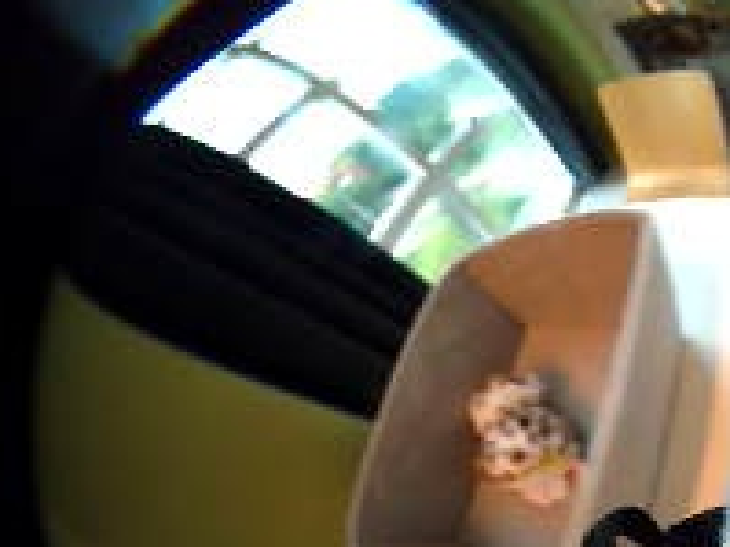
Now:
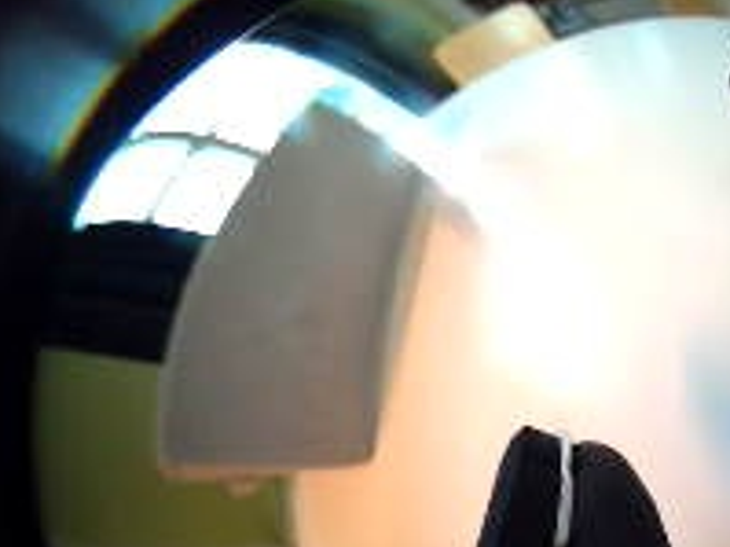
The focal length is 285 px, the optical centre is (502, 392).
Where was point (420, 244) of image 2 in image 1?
[684, 446]
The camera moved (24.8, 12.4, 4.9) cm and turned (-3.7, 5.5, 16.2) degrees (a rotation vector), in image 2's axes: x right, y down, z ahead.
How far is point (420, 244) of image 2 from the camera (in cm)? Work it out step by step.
In image 1: (684, 446)
Lens distortion: too large to triangulate
Depth by eye ~ 23.6 cm
